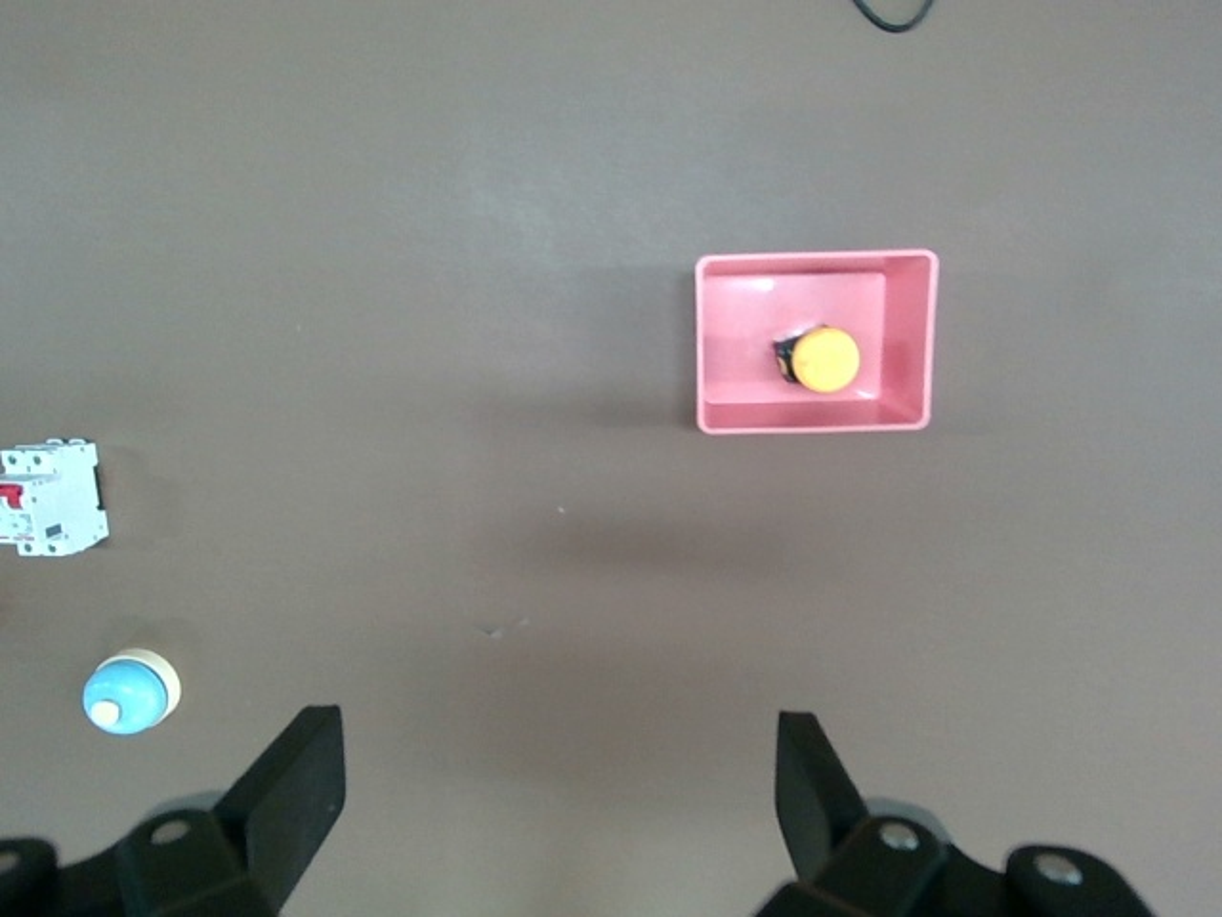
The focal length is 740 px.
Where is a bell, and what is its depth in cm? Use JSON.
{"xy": [128, 694], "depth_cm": 55.5}
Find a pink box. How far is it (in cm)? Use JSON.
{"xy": [745, 392], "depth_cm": 52.6}
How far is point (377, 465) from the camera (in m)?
0.55
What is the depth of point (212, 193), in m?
0.51
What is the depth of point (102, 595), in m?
0.57
